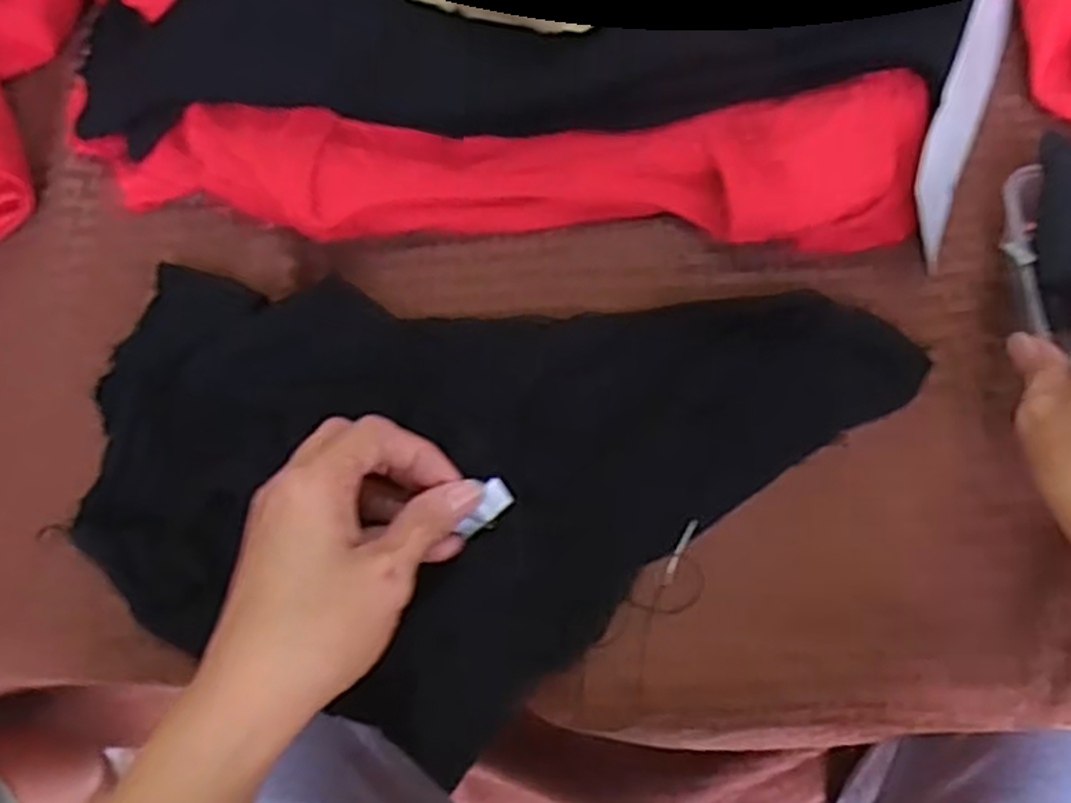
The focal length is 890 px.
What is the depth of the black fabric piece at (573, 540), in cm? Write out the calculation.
Opposite edges: (113, 357), (920, 389)
Physical size ≈ 38.7 cm
Apparent size = √((920 − 113)² + (389 − 357)²) = 808 px
Depth = focal length × physical size / apparent size = 890 × 38.7 / 808 = 42.6 cm
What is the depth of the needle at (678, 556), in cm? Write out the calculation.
Opposite edges: (694, 519), (662, 585)
Physical size ≈ 3.6 cm
Apparent size = √((694 − 662)² + (585 − 519)²) = 73 px
Depth = focal length × physical size / apparent size = 890 × 3.6 / 73 = 43.9 cm
